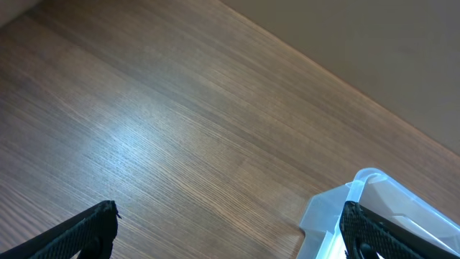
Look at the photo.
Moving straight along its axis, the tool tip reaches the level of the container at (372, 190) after 17.1 cm.
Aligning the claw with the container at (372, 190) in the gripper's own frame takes 18.9 cm right and 13.5 cm down.
